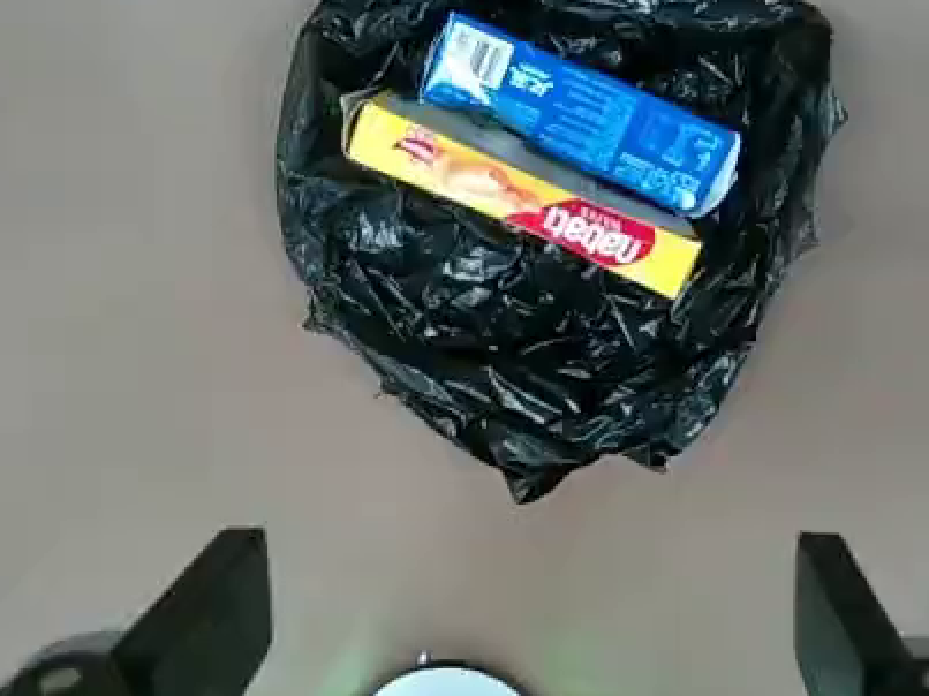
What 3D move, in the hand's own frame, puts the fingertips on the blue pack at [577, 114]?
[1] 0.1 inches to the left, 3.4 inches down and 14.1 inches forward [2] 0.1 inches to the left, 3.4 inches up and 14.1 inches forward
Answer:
[2] 0.1 inches to the left, 3.4 inches up and 14.1 inches forward
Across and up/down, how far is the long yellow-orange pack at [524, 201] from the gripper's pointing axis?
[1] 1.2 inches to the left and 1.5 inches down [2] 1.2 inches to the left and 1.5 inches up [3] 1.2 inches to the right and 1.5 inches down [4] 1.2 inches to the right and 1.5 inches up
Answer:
[2] 1.2 inches to the left and 1.5 inches up
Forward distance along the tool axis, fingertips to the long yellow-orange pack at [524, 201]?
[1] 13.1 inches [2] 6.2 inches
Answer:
[1] 13.1 inches
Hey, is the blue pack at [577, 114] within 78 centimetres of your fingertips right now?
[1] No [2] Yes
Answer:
[2] Yes
